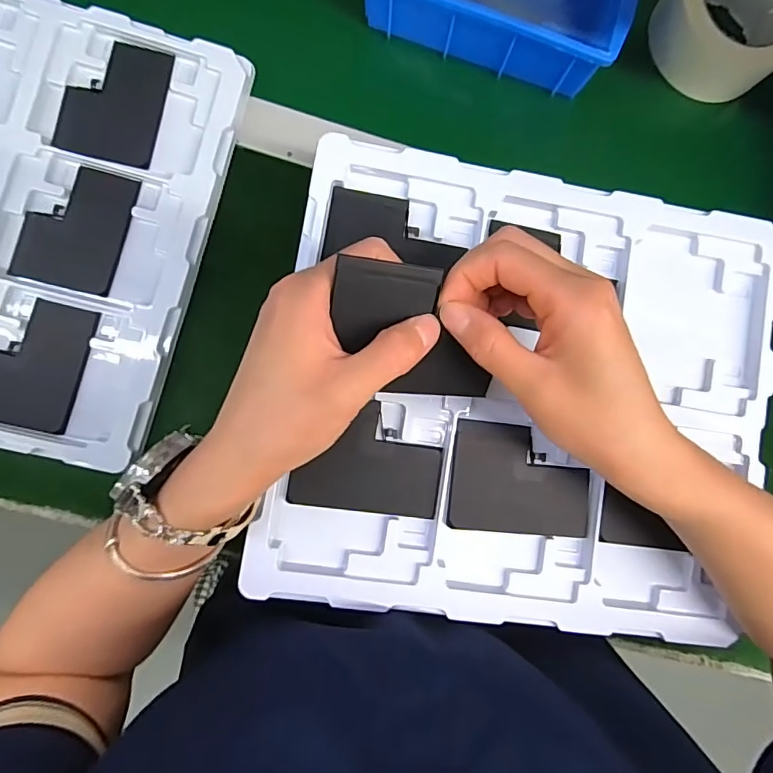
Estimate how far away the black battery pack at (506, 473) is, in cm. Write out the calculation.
Edges: (450, 479), (589, 478)
Real span ~ 8.9 cm
Span in the image = sqrt((589 - 450)**2 + (479 - 478)**2) = 139 px
Focal length ~ 500 px
Depth = focal length * real span / span in the image = 500 * 8.9 / 139 = 32.0 cm
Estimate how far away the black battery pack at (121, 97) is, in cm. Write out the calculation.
Edges: (129, 44), (100, 160)
Real span ~ 9.0 cm
Span in the image = sqrt((129 - 100)**2 + (160 - 44)**2) = 120 px
Depth = focal length * real span / span in the image = 500 * 9.0 / 120 = 37.5 cm
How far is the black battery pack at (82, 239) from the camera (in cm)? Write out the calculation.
Edges: (92, 169), (58, 286)
Real span ~ 9.0 cm
Span in the image = sqrt((92 - 58)**2 + (286 - 169)**2) = 122 px
Depth = focal length * real span / span in the image = 500 * 9.0 / 122 = 36.9 cm
